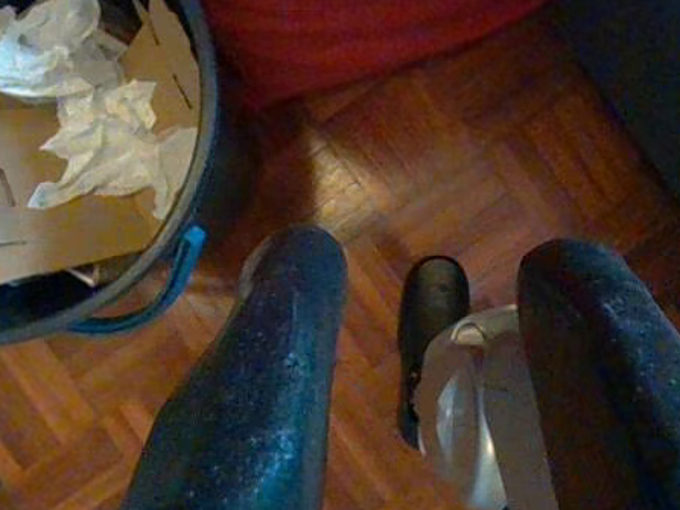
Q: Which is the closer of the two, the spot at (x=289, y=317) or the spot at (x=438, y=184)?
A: Going with the spot at (x=289, y=317).
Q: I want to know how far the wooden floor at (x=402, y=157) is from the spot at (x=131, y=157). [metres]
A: My estimate is 0.272 m.
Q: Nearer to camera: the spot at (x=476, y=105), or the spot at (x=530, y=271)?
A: The nearer one is the spot at (x=530, y=271).
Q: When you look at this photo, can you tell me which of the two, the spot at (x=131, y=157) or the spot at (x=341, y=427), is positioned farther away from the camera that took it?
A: I'd go with the spot at (x=341, y=427).
